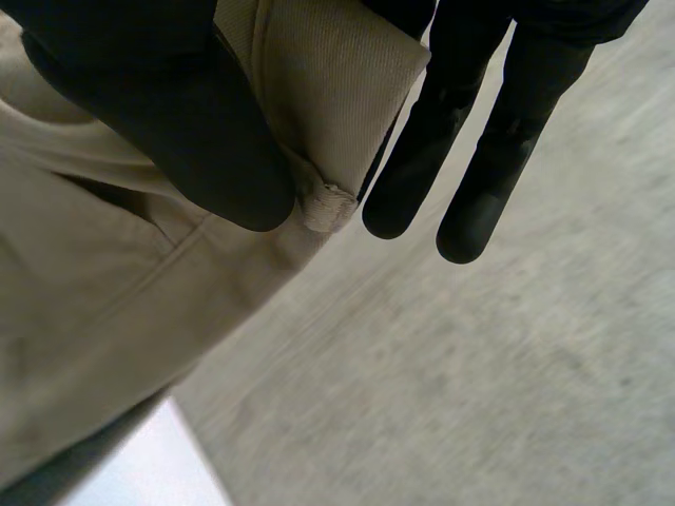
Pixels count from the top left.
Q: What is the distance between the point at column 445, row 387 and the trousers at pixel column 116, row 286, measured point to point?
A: 23.6 inches.
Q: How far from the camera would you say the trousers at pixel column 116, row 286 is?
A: 5.7 inches.
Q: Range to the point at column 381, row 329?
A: 27.6 inches.
